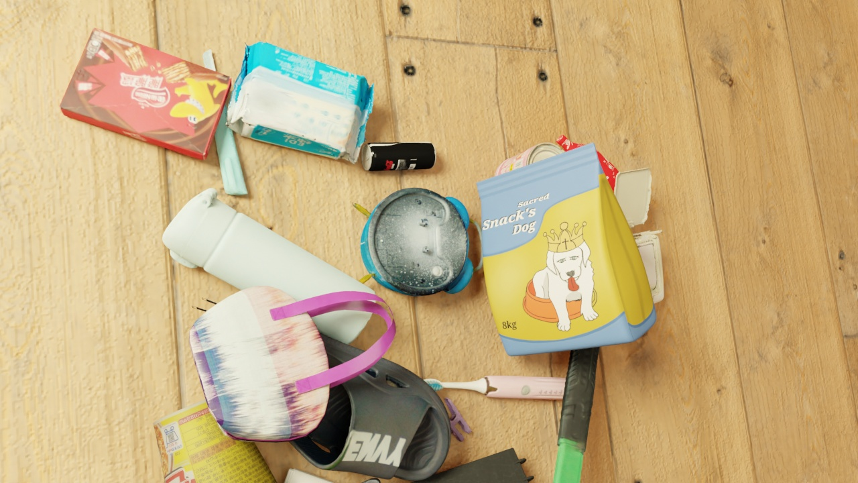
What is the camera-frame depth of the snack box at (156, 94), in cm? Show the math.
Edge pixels: (74, 70), (218, 121)
Actual span across the view ~ 14.8 cm
Apparent span = sqrt((218 - 74)**2 + (121 - 70)**2) = 153 px
Focal length ~ 620 px
Distance = focal length * actual span / apparent span = 620 * 14.8 / 153 = 60.0 cm
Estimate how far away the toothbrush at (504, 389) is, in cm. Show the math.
Edge pixels: (428, 384), (564, 389)
Actual span across the view ~ 16.0 cm
Apparent span = sqrt((564 - 428)**2 + (389 - 384)**2) = 136 px
Distance = focal length * actual span / apparent span = 620 * 16.0 / 136 = 72.9 cm
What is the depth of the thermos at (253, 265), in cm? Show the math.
Edge pixels: (176, 214), (361, 332)
Actual span across the view ~ 21.6 cm
Apparent span = sqrt((361 - 176)**2 + (332 - 214)**2) = 219 px
Distance = focal length * actual span / apparent span = 620 * 21.6 / 219 = 61.2 cm
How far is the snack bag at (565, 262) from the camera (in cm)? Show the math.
Edge pixels: (526, 166), (587, 349)
Actual span across the view ~ 21.4 cm
Apparent span = sqrt((587 - 526)**2 + (349 - 166)**2) = 193 px
Distance = focal length * actual span / apparent span = 620 * 21.4 / 193 = 68.7 cm
